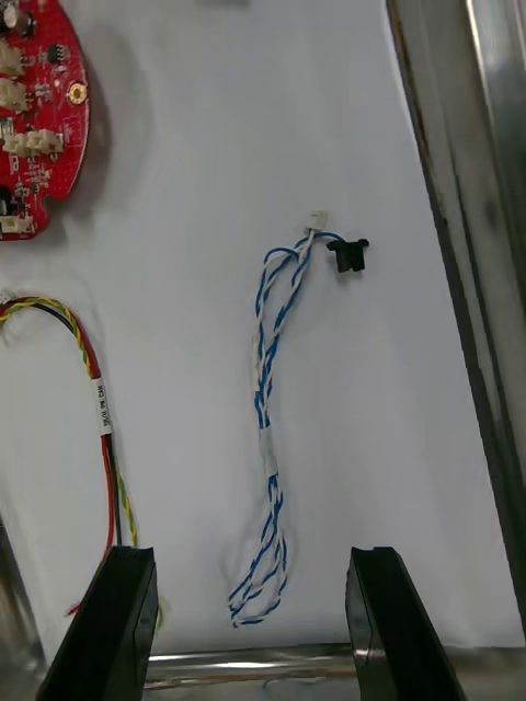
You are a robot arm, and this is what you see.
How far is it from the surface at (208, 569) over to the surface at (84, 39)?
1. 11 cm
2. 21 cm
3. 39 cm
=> 2
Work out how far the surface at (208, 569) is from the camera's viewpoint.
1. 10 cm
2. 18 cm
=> 2
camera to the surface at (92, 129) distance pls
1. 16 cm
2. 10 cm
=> 1
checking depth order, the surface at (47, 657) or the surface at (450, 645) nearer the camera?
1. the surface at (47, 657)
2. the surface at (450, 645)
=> 2
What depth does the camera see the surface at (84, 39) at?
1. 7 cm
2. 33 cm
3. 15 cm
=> 3
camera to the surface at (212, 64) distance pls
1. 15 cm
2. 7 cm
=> 1
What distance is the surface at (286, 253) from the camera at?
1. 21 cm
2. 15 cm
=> 2
